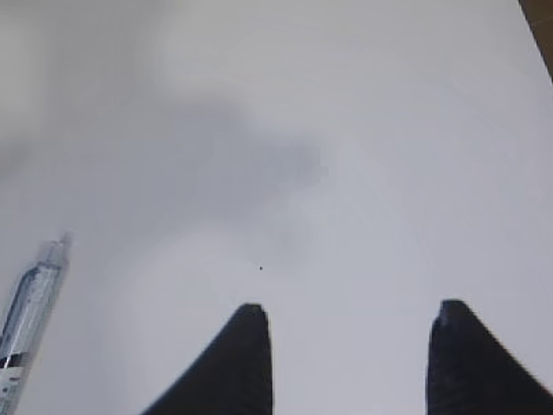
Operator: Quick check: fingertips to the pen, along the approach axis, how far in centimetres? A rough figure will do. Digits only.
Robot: 18
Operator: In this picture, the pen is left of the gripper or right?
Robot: left
